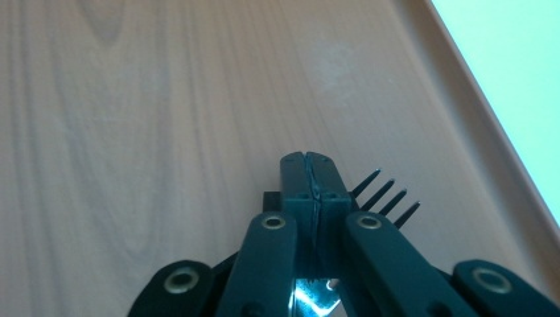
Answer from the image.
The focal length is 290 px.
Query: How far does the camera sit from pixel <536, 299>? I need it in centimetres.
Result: Around 5.0 centimetres
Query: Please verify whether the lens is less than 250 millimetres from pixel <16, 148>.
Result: Yes
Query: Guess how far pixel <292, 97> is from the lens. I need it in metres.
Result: Around 0.129 metres
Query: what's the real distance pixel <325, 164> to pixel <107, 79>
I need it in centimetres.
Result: Around 10.3 centimetres
